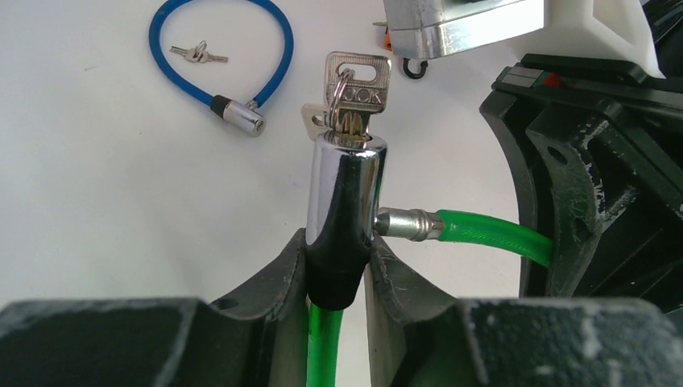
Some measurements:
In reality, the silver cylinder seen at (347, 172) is 2.0 centimetres wide.
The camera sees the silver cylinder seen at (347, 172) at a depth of 9.8 centimetres.
